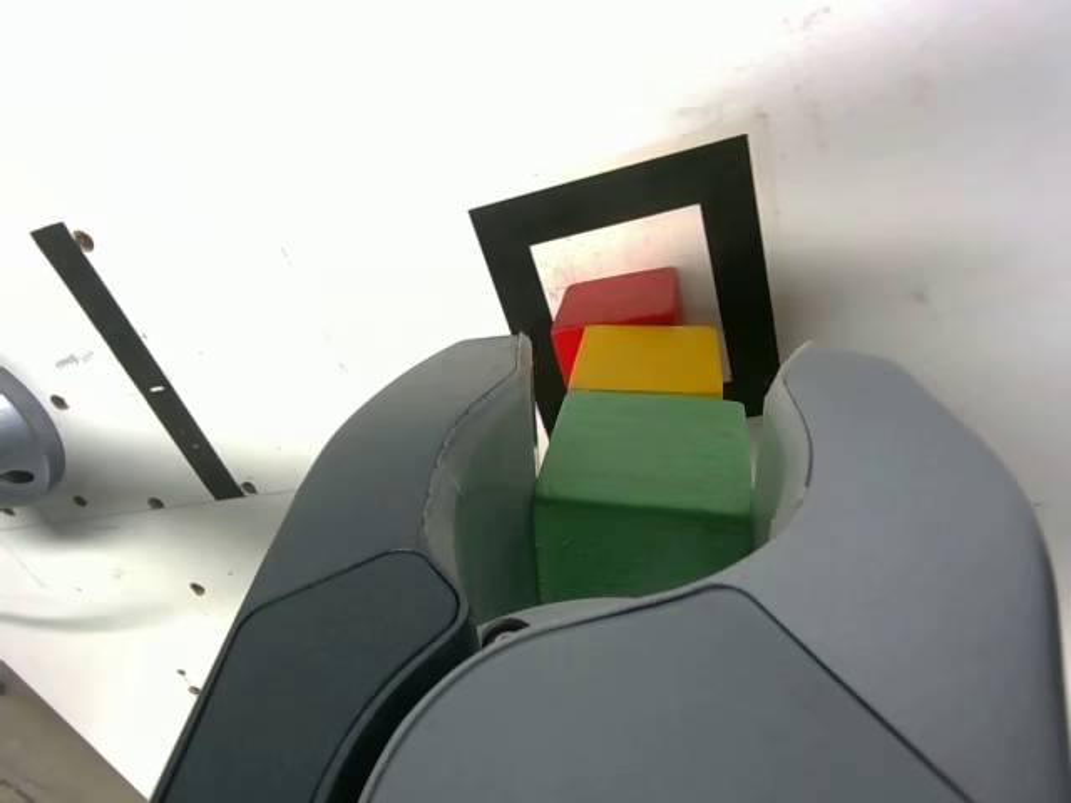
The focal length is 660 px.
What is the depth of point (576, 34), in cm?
20.0
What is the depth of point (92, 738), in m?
0.526
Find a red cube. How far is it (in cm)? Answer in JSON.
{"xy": [633, 300], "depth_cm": 21.9}
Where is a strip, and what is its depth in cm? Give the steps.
Pixel: (54, 238)
Opposite edges: (46, 227), (231, 498)
Size in the image = √((231 - 46)² + (498 - 227)²) = 328 px
Physical size ≈ 14.9 cm
Depth = focal length × physical size / size in the image = 660 × 14.9 / 328 = 30.0 cm
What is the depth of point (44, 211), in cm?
26.9
